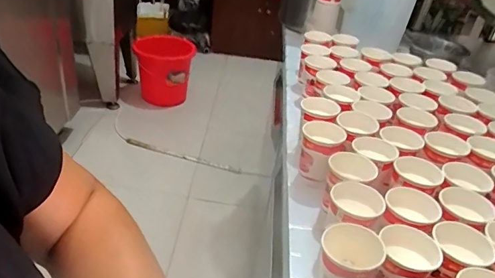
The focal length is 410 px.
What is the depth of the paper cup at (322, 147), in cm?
66.6
